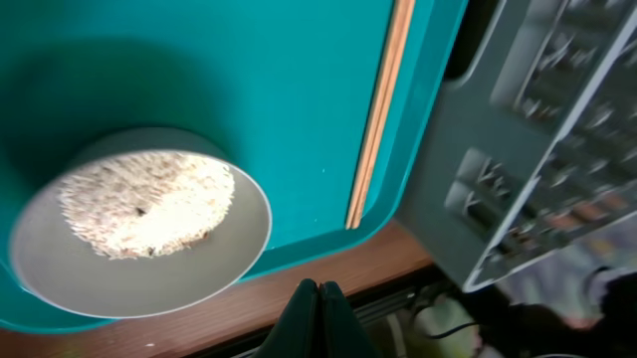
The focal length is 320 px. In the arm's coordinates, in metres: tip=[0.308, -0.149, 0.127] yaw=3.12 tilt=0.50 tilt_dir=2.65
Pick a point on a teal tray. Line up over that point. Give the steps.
Teal tray: at (249, 73)
Spot straight below the gripper: (218, 108)
Error right in the picture ≈ 0.020 m
Error up in the picture ≈ 0.018 m
Picture right, in the arm's axes = (cos(yaw), sin(yaw)) = (cos(3.12), sin(3.12)) = (-1.000, 0.022)
Picture up, in the arm's axes = (-sin(yaw), cos(yaw)) = (-0.022, -1.000)
Move = error right × picture right + error up × picture up = 0.020 × (-1.000, 0.022) + 0.018 × (-0.022, -1.000) = (-0.020, -0.018) m
Goal = tip + move = (0.308, -0.149) + (-0.020, -0.018) = (0.288, -0.167) m
Distance to move = √((-0.020)² + (-0.018)²) = 0.027 m
Lined up before moving (within 0.02 m)? 0.027 ≥ 0.02, so no
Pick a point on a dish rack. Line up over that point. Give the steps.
Dish rack: at (523, 182)
Spot straight below the gripper: (218, 108)
Error right in the picture ≈ 0.169 m
Error up in the picture ≈ -0.046 m
Picture right, in the arm's axes = (cos(yaw), sin(yaw)) = (cos(3.12), sin(3.12)) = (-1.000, 0.022)
Picture up, in the arm's axes = (-sin(yaw), cos(yaw)) = (-0.022, -1.000)
Move = error right × picture right + error up × picture up = 0.169 × (-1.000, 0.022) + (-0.046) × (-0.022, -1.000) = (-0.168, 0.050) m
Goal = tip + move = (0.308, -0.149) + (-0.168, 0.050) = (0.140, -0.099) m
Distance to move = √((-0.168)² + 0.050²) = 0.175 m
Lined up before moving (within 0.02 m)? 0.175 ≥ 0.02, so no
